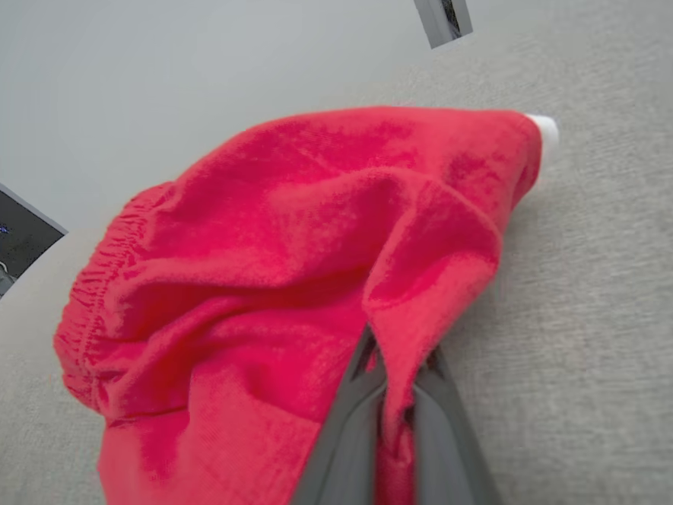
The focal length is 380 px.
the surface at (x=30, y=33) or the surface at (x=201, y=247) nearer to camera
The surface at (x=201, y=247)
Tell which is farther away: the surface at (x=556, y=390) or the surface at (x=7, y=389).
The surface at (x=7, y=389)
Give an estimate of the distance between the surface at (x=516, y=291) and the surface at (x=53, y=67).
749 mm
